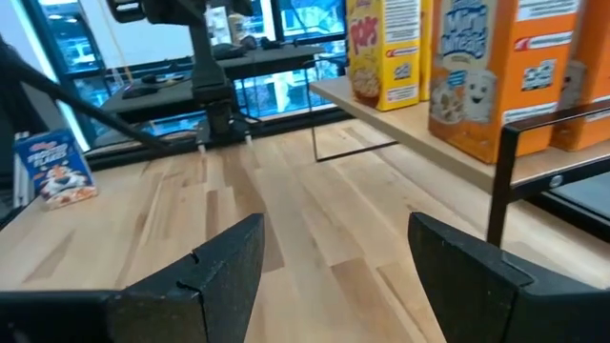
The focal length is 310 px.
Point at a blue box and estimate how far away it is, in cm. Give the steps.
Location: (50, 153)
Edges: (40, 134), (72, 202)
Size in the image = sqrt((72 - 40)**2 + (202 - 134)**2) = 75 px
Actual size ~ 12.3 cm
Depth = focal length * actual size / size in the image = 310 * 12.3 / 75 = 50.8 cm
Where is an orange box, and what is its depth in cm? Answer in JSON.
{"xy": [500, 38], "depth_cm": 16.3}
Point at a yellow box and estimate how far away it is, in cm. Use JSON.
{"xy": [384, 20], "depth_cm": 27.7}
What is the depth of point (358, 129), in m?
0.721
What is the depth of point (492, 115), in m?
0.180
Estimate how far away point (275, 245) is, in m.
0.376
